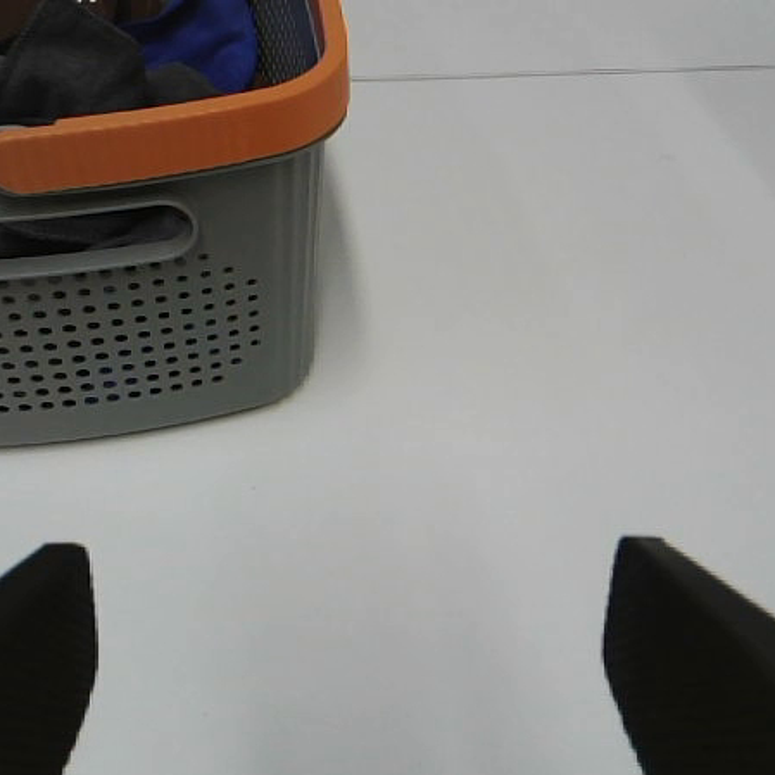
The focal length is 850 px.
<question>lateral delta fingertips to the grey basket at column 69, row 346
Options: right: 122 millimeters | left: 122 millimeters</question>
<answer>left: 122 millimeters</answer>
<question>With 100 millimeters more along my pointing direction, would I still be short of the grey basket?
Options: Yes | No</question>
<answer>Yes</answer>
